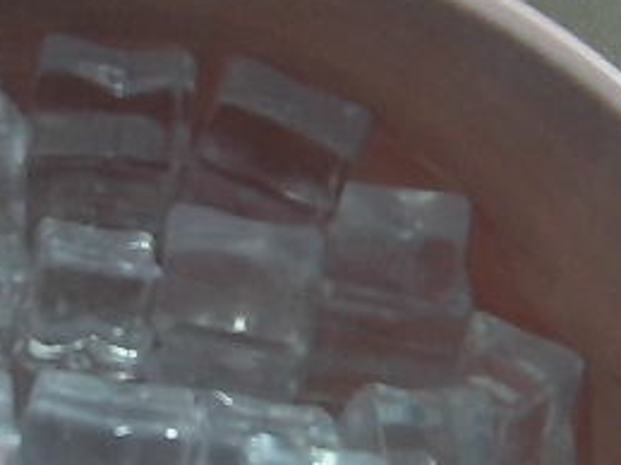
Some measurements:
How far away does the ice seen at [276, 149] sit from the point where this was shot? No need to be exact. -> 6 inches
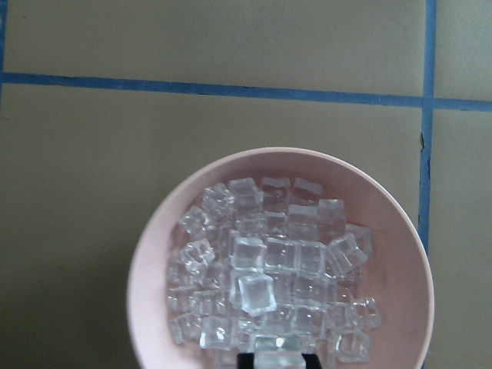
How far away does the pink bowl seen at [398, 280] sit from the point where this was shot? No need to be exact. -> 10 inches
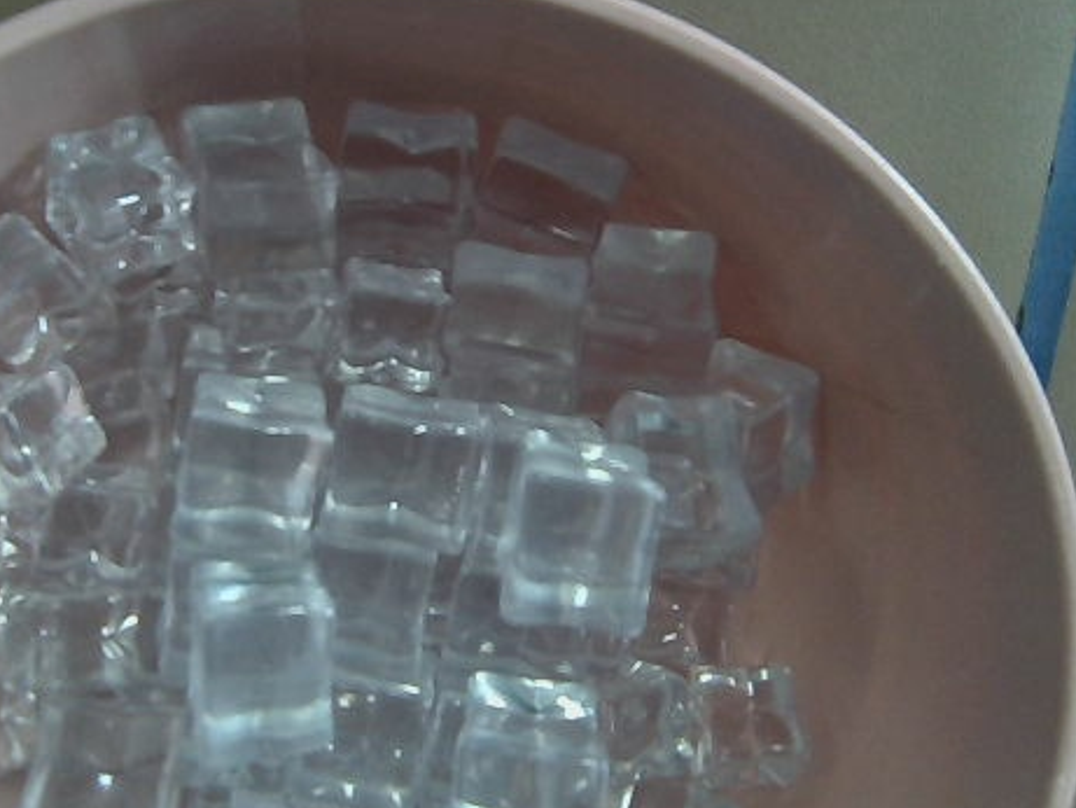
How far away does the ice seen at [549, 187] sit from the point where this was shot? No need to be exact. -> 7 inches
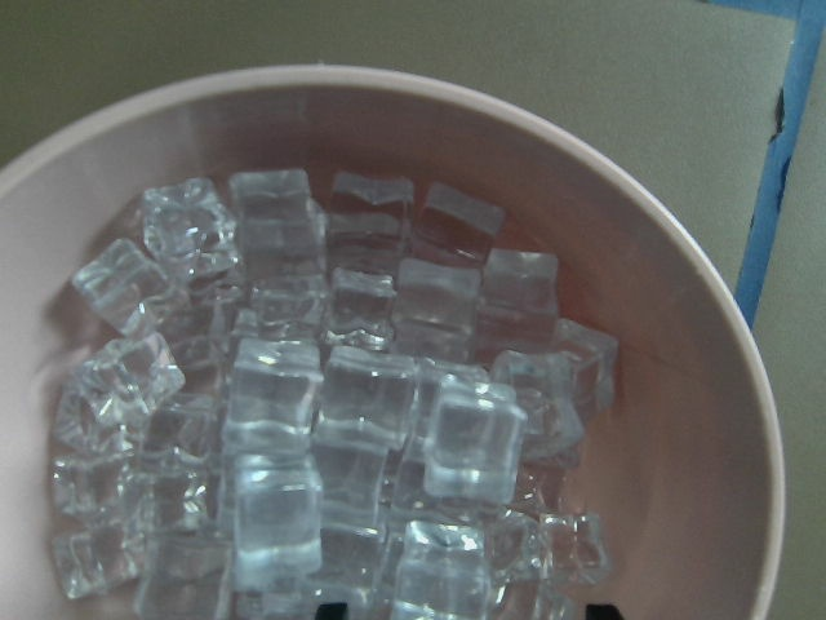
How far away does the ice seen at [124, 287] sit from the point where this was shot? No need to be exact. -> 6 inches
